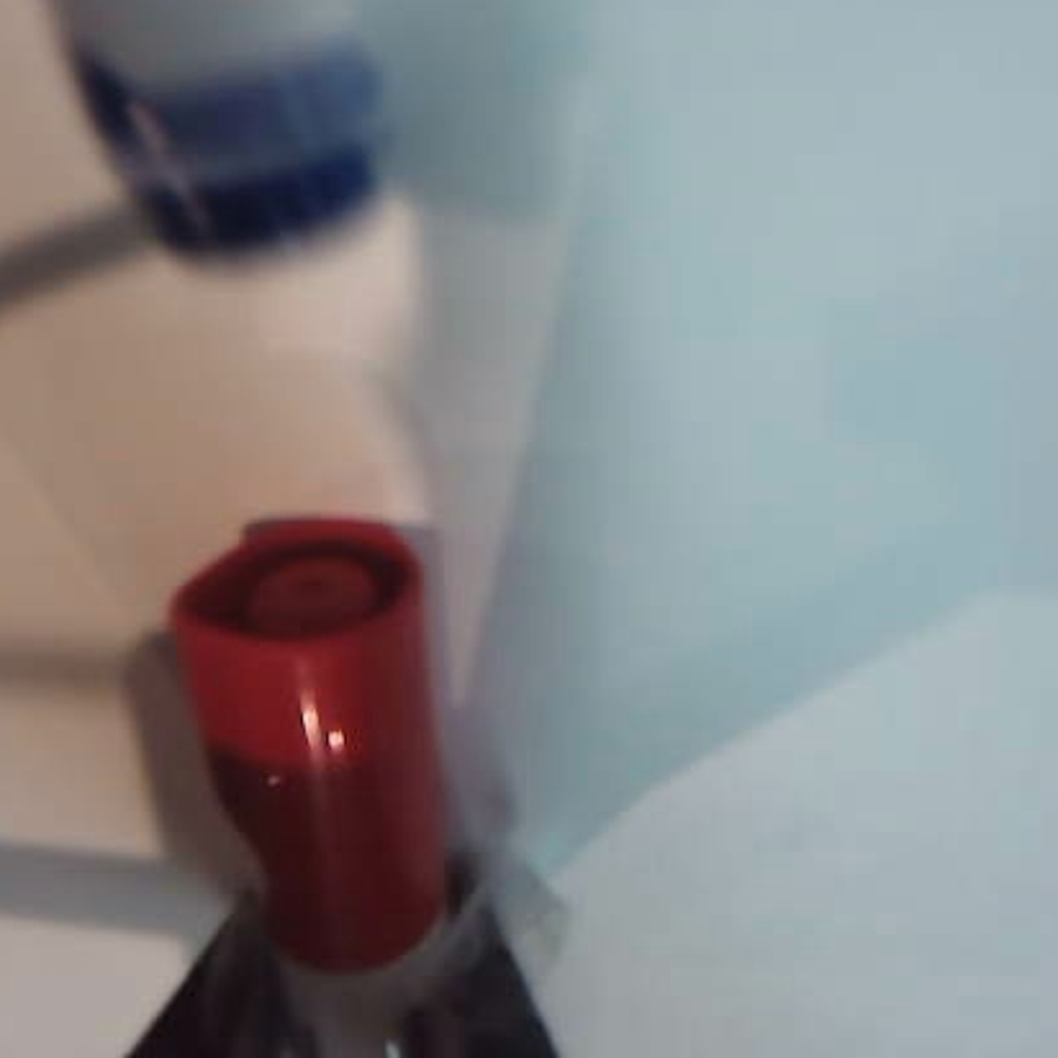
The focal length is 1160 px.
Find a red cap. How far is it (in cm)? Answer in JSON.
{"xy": [291, 756], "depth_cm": 7.5}
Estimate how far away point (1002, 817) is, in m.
0.090
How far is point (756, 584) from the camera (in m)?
0.083
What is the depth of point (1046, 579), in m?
0.079
